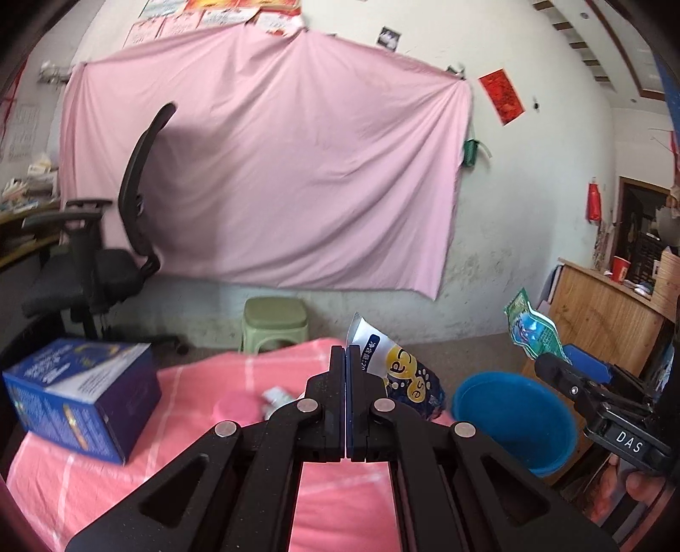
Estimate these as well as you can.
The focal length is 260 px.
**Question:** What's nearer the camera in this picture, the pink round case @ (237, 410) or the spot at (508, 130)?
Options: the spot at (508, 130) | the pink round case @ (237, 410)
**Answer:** the pink round case @ (237, 410)

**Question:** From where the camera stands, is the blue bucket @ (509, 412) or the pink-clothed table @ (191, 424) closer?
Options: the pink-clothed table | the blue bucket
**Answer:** the pink-clothed table

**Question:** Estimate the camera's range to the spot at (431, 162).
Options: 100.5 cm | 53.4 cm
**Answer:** 100.5 cm

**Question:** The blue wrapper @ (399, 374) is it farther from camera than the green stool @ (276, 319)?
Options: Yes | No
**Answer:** No

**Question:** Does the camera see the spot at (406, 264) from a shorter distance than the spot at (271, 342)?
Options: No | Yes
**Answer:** No

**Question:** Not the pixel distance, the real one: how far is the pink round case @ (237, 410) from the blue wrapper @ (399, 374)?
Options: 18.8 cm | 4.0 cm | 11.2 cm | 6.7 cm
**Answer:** 18.8 cm

